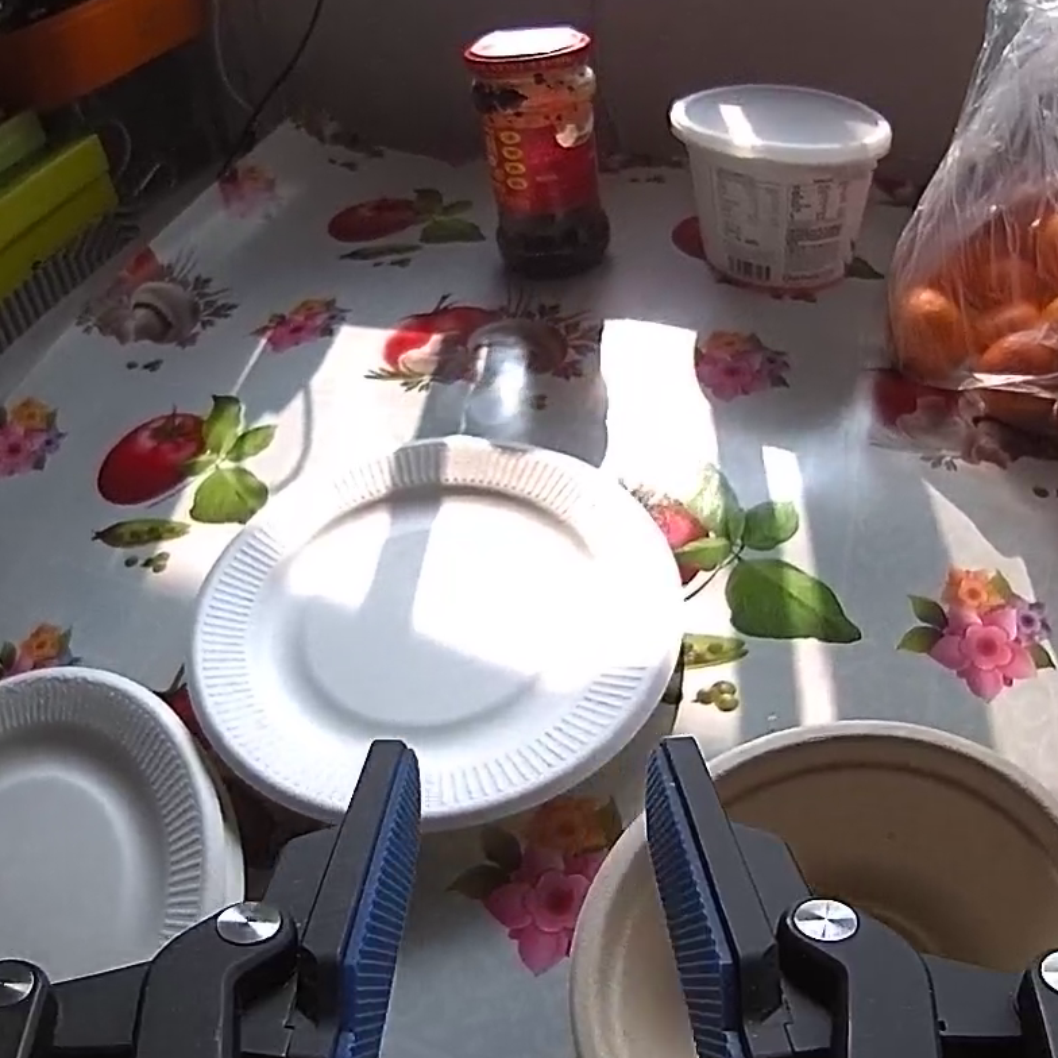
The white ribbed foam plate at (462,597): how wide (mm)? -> Roughly 173 millimeters.
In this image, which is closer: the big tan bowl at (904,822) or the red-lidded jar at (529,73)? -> The big tan bowl.
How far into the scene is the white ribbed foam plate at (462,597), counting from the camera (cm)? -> Roughly 30.8 centimeters.
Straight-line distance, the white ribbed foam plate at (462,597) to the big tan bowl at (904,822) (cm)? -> Roughly 17.6 centimeters.
